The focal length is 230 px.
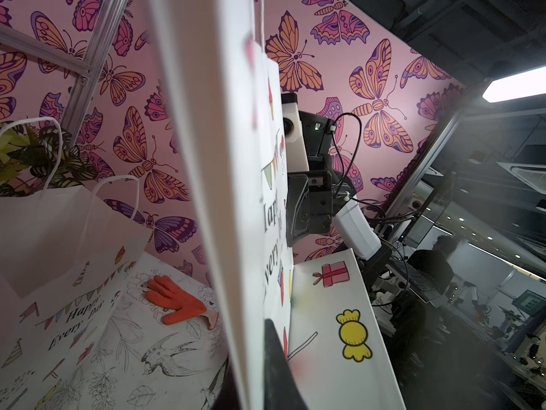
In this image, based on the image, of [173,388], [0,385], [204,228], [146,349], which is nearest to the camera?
[204,228]

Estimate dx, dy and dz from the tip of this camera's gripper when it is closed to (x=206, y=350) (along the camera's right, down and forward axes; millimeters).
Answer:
(-161, 287, 468)

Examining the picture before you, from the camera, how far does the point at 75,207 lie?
1.167 feet

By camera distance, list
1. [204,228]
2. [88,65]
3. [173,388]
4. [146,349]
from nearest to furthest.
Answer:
[204,228] → [173,388] → [146,349] → [88,65]

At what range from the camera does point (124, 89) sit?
65.8 cm

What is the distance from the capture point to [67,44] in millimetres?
550

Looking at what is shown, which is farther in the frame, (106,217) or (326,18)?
(326,18)

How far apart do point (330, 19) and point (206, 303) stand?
0.848 meters

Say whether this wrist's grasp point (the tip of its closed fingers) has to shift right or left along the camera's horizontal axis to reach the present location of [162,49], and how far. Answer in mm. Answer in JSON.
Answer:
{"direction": "left", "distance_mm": 18}

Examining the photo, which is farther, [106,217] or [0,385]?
[106,217]

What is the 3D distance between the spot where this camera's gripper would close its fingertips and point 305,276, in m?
0.133

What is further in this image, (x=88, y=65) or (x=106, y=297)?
(x=88, y=65)

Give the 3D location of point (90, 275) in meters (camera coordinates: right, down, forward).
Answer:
(-0.229, 0.083, 0.277)

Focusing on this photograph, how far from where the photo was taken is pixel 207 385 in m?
0.496

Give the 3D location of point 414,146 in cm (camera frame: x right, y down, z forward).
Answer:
(43.1, -16.9, 72.6)

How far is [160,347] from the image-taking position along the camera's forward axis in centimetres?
50.6

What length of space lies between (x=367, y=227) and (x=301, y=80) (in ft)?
1.486

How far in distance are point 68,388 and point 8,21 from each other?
0.663 metres

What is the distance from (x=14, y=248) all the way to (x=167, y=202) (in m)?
0.446

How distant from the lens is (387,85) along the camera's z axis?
0.688 metres

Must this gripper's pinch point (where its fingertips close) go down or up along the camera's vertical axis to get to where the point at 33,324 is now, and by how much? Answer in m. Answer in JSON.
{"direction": "down", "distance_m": 0.061}

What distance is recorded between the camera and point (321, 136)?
0.312 metres

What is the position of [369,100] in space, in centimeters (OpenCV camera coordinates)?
(28.5, -29.1, 69.5)

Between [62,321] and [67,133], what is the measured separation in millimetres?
417

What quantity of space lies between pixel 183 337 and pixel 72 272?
39.2cm

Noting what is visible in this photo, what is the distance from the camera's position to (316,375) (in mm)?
152

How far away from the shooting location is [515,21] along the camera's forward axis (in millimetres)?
1598
